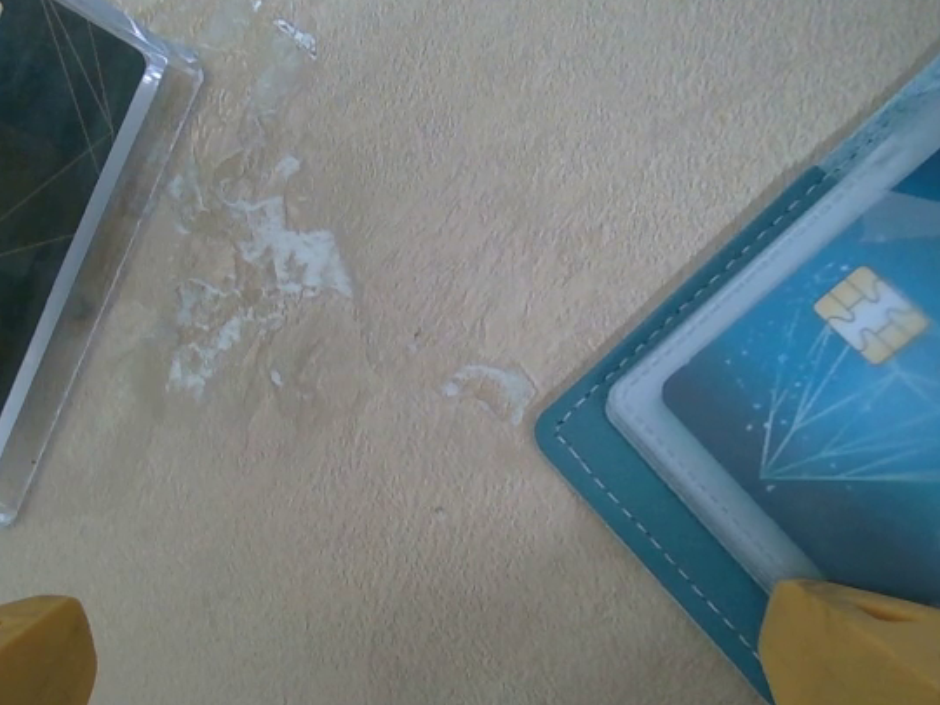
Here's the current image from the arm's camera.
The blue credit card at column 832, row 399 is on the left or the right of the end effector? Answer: Right.
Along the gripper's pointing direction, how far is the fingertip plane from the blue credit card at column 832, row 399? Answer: 0.9 cm.
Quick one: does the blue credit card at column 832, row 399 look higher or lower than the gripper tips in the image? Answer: Higher.
